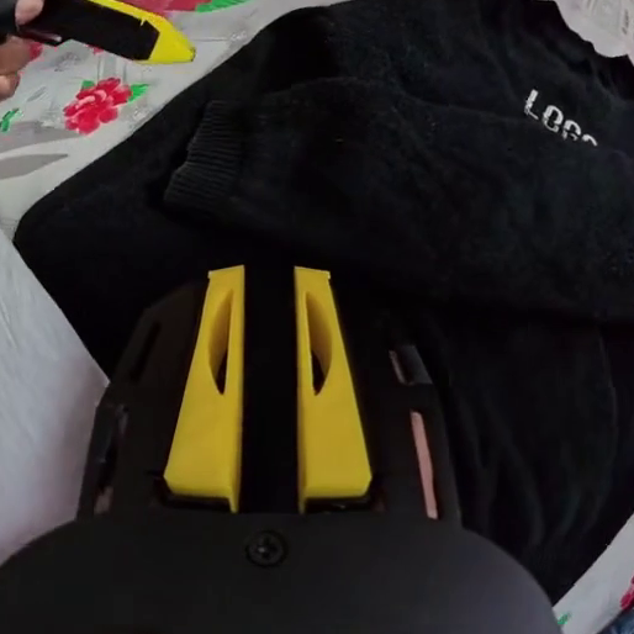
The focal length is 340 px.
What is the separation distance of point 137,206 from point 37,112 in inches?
9.53

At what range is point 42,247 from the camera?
224 mm

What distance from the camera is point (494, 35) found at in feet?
0.97

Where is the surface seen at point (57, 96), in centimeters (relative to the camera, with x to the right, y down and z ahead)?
(-30.0, -25.9, 27.8)

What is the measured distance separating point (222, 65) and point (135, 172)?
5.58 inches

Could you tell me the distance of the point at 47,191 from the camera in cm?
25.1

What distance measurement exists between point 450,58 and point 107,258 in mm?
368

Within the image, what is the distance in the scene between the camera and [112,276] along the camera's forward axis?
0.735ft

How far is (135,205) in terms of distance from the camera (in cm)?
23.7

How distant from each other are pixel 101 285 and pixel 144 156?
0.12 m

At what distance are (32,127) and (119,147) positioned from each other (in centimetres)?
16.4

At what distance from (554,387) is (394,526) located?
239mm

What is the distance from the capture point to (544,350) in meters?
0.23

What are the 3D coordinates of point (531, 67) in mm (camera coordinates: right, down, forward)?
(259, -267, 294)

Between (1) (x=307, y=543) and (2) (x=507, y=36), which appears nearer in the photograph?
(1) (x=307, y=543)

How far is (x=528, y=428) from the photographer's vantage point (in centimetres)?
22.2

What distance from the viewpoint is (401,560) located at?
0.05 m

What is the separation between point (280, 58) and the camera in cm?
26.8

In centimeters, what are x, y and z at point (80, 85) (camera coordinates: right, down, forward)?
(-26.7, -26.9, 28.1)

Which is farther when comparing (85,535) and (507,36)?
(507,36)
